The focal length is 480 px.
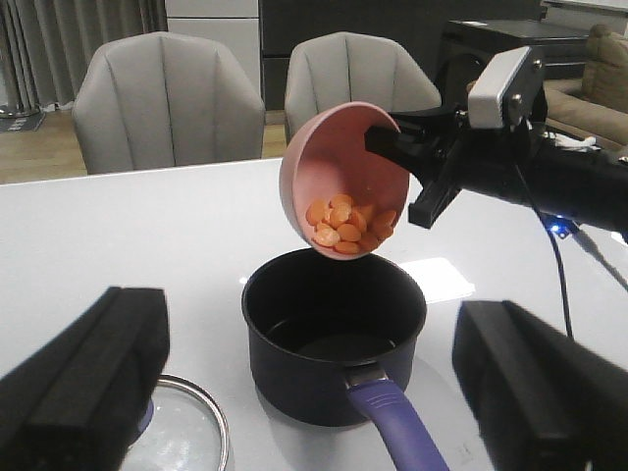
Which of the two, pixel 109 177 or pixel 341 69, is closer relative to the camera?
pixel 109 177

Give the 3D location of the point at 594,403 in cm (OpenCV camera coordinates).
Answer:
(4.2, 2.9, 7.3)

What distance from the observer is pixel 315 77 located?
1358 mm

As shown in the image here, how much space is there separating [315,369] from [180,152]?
3.543ft

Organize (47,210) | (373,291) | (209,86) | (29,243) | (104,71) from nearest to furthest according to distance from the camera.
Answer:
(373,291) → (29,243) → (47,210) → (104,71) → (209,86)

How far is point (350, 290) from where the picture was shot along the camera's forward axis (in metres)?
0.521

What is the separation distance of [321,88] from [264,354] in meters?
1.076

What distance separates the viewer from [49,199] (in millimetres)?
777

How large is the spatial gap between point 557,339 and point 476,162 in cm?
29.3

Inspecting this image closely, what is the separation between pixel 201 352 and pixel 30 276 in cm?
26.8

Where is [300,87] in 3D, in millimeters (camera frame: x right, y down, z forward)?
(-39, -342, 1307)

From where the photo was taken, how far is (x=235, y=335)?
517 millimetres

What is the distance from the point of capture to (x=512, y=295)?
58.9 cm

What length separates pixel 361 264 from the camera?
500mm

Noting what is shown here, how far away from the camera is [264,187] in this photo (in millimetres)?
840

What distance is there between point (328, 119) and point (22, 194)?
62.2 centimetres

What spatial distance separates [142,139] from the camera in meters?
1.285

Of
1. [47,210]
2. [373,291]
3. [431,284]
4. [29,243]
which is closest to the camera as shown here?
[373,291]

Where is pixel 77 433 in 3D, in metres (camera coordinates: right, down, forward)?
(-0.035, 0.033, 0.072)

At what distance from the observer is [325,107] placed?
4.554ft

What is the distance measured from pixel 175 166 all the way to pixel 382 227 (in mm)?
1049

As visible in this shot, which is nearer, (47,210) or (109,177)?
(47,210)

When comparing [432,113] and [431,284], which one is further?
[431,284]
